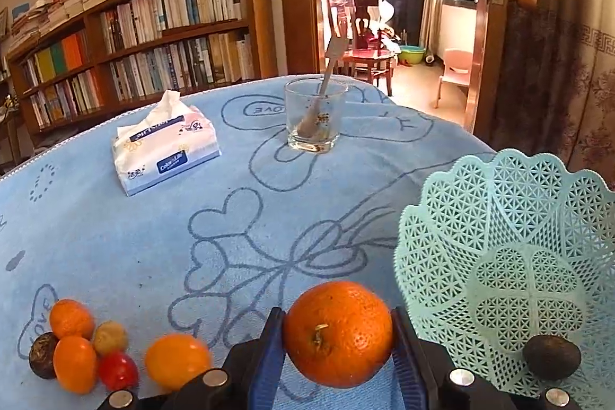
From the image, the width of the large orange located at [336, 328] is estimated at 0.04 meters.
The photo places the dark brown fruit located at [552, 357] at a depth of 0.15 meters.
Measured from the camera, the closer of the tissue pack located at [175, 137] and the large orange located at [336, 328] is the large orange.
